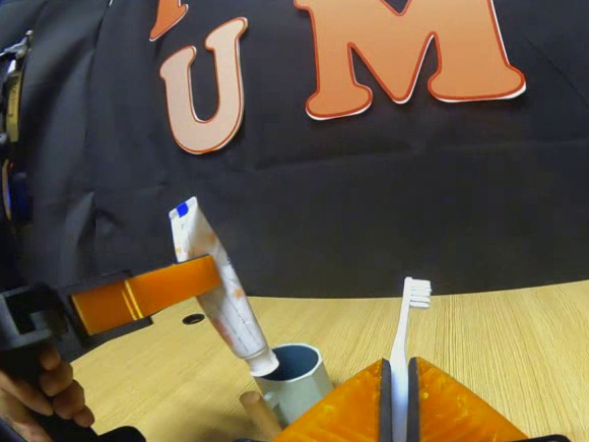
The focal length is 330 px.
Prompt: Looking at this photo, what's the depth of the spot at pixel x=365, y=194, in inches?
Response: The spot at pixel x=365, y=194 sits about 20.8in away.

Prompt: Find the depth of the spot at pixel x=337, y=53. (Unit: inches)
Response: It's about 18.8in away.

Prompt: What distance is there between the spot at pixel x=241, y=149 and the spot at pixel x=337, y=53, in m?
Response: Straight line: 0.276m.

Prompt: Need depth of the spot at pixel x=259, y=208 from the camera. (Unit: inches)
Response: Somewhere near 25.5in.

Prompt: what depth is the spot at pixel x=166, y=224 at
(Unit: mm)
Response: Maybe 823mm.

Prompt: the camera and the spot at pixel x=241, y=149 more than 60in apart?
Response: No.

